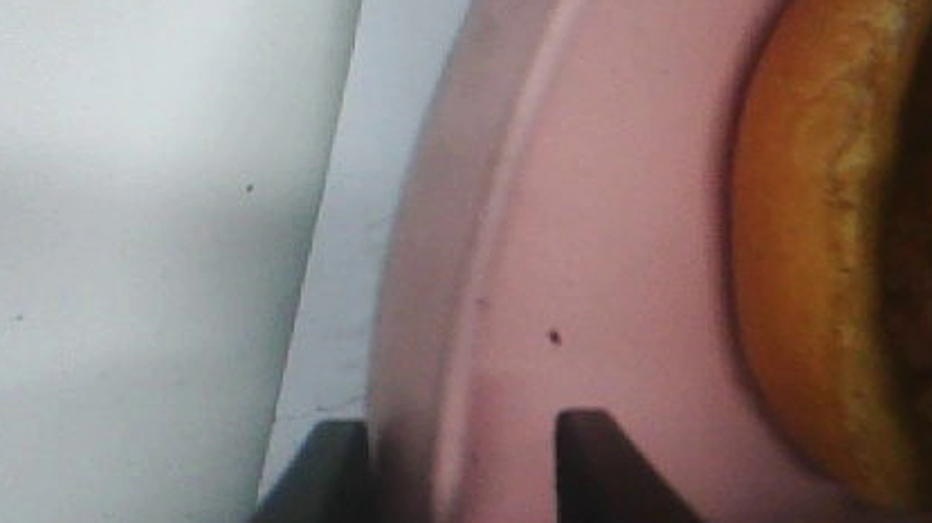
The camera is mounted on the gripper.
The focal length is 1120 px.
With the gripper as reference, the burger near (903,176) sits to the right.
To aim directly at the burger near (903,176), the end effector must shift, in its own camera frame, up.
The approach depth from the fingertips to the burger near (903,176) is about 0.058 m.
